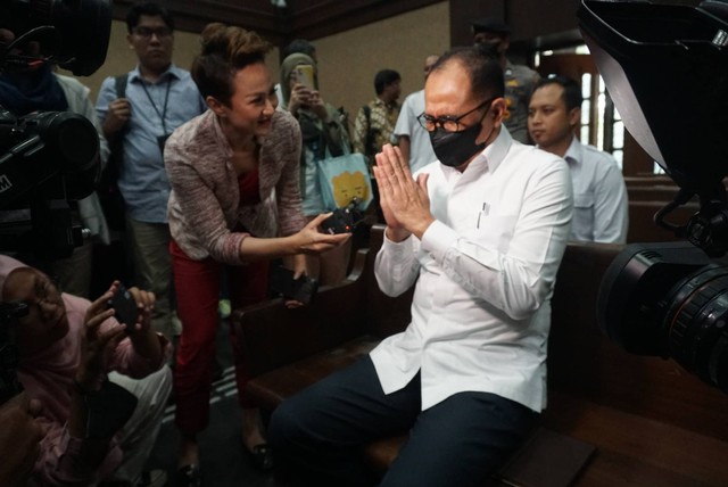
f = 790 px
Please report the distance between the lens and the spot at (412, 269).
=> 2.16 m.
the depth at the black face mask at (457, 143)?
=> 2.00 m.
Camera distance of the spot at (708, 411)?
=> 1.85 m.
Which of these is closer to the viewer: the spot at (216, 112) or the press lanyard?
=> The spot at (216, 112).
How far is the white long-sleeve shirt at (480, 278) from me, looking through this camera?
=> 1.82 m.
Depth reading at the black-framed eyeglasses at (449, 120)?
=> 1.98 m.
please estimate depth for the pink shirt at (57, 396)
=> 2.06 m.
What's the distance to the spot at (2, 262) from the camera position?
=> 2.01 m.
